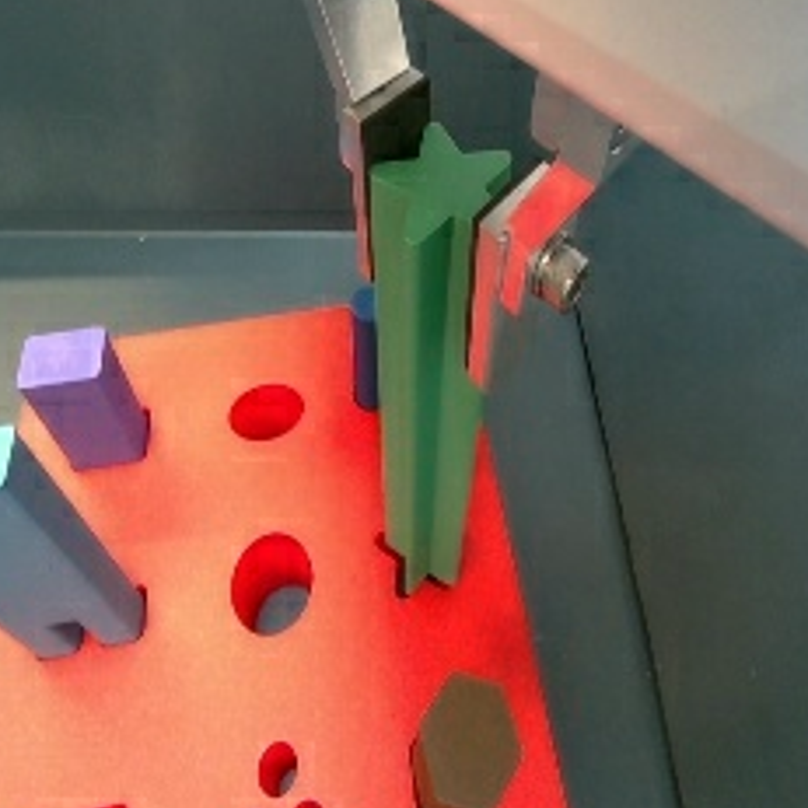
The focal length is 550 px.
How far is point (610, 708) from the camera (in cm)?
27.1
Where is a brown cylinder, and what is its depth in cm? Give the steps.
Location: (466, 757)
Opposite edges: (416, 731), (513, 779)
Size in the image = sqrt((513 - 416)^2 + (779 - 731)^2) = 108 px
Physical size ≈ 3.1 cm
Depth = focal length * physical size / size in the image = 550 * 3.1 / 108 = 15.8 cm
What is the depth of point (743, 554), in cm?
25.8
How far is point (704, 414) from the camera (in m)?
0.291
